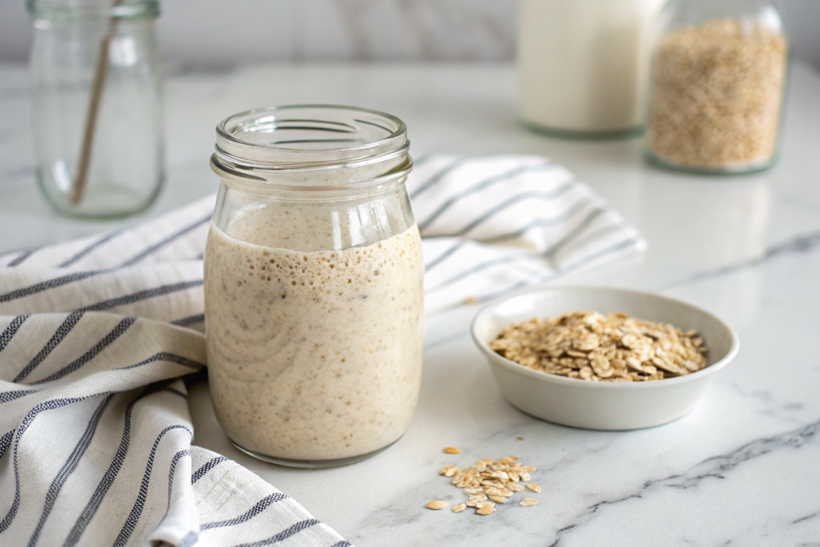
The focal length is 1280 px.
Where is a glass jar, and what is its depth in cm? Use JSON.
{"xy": [312, 285], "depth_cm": 45.6}
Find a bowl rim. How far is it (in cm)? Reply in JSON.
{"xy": [588, 383], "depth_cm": 48.6}
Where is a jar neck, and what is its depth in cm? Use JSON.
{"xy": [311, 149], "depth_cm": 47.2}
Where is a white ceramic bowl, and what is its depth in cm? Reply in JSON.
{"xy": [594, 393], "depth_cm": 49.2}
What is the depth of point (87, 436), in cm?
48.5
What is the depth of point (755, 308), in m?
0.625
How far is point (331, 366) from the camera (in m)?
0.467
